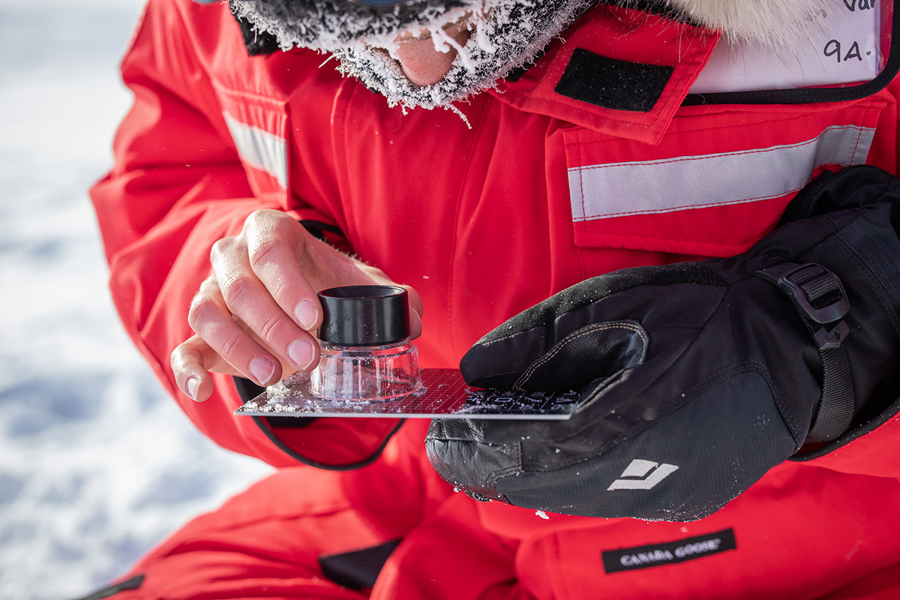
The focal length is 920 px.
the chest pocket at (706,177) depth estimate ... 43.1 cm
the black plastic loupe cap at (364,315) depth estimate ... 37.5 cm
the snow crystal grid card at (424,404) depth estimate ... 36.5 cm
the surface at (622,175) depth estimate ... 43.6 cm
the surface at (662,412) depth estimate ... 35.4 cm
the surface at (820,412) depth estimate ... 39.3 cm
